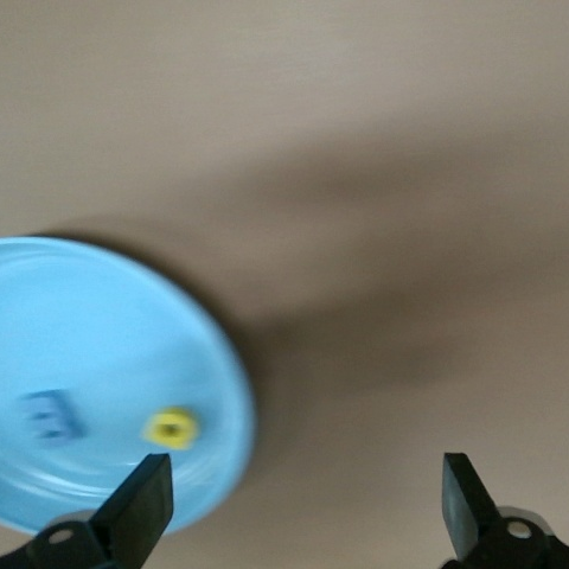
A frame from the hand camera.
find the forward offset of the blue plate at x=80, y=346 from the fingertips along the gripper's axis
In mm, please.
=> 94mm
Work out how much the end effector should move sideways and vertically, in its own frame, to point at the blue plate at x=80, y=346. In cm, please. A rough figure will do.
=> Left by 13cm, up by 2cm
